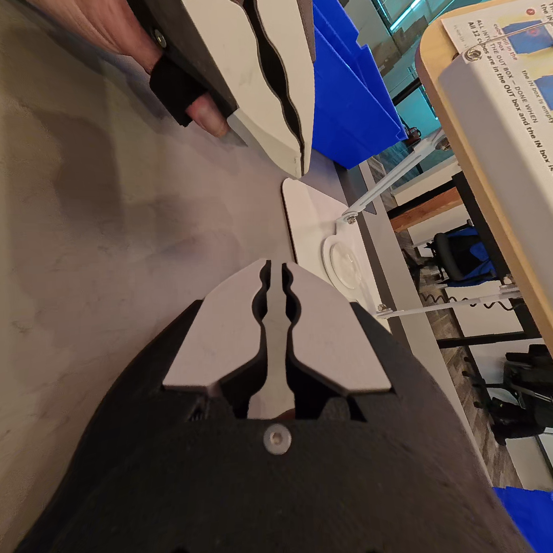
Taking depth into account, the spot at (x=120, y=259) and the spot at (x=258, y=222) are 13 cm apart.
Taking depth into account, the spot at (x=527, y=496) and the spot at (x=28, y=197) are 52 cm apart.
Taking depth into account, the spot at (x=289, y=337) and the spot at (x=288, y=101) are 13 cm apart.
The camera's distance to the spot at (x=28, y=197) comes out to 12 cm.
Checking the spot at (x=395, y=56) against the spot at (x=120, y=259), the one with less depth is the spot at (x=120, y=259).
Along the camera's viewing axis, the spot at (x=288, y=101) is 13 cm out.
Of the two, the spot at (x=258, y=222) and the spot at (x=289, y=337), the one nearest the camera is the spot at (x=289, y=337).
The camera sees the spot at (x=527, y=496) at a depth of 26 cm.
